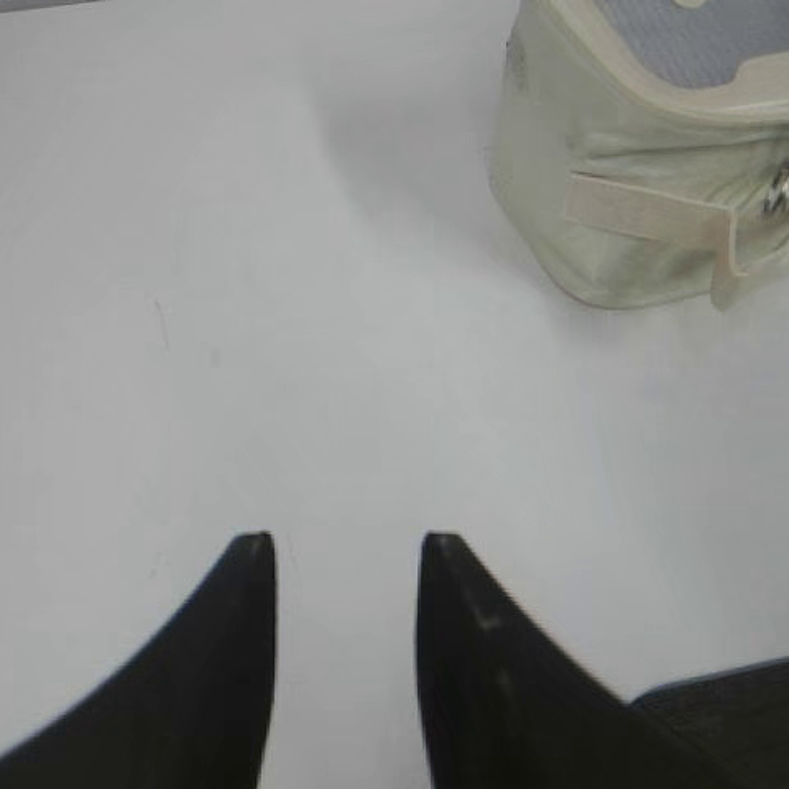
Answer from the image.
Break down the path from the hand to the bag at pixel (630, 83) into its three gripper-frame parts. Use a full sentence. You'd move 11.7 cm to the right, 6.5 cm up and 25.0 cm forward.
